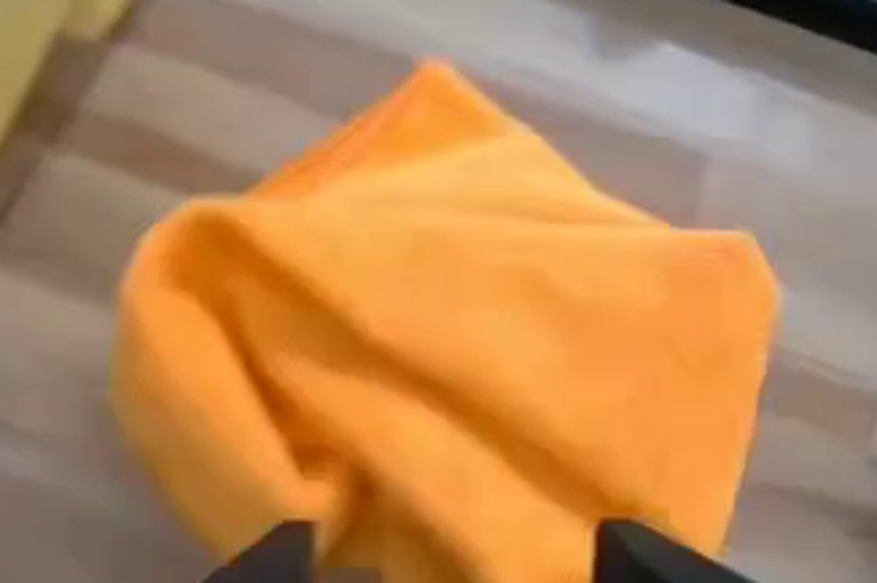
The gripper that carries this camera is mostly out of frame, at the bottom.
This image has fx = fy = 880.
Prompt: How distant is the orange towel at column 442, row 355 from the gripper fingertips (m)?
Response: 0.118 meters

